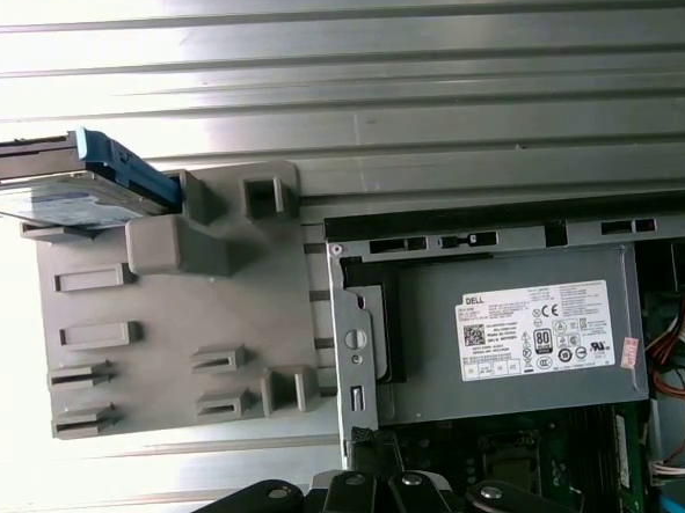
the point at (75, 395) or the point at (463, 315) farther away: the point at (75, 395)
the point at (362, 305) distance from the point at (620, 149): 31cm
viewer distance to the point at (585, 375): 22cm
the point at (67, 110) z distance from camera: 39cm
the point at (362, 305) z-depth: 21cm
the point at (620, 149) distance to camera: 39cm
